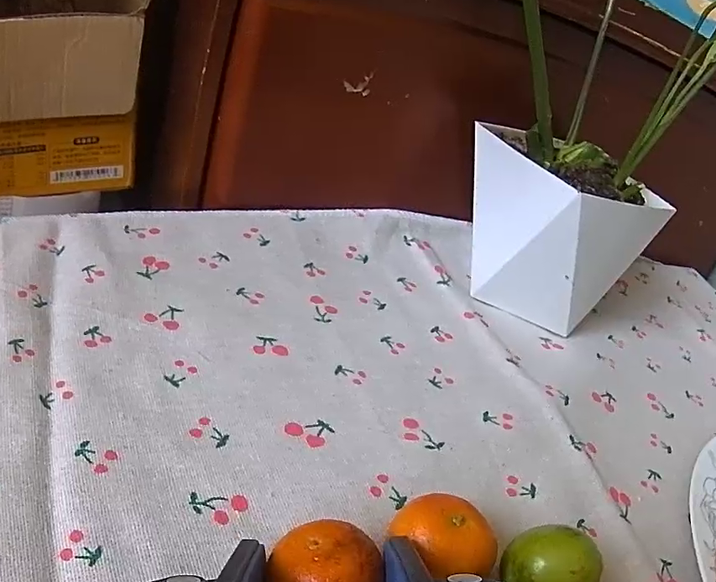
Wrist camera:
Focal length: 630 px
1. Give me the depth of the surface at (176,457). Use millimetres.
187
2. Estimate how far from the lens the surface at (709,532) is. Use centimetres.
20.8
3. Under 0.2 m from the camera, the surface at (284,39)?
no
